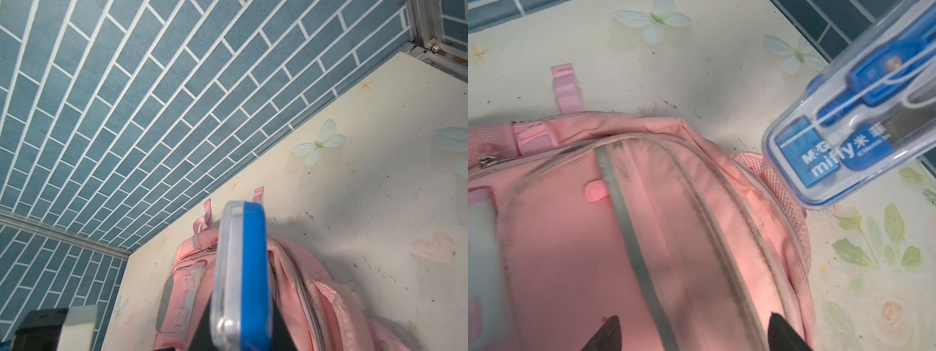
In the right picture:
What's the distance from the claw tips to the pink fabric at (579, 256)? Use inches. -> 4.1
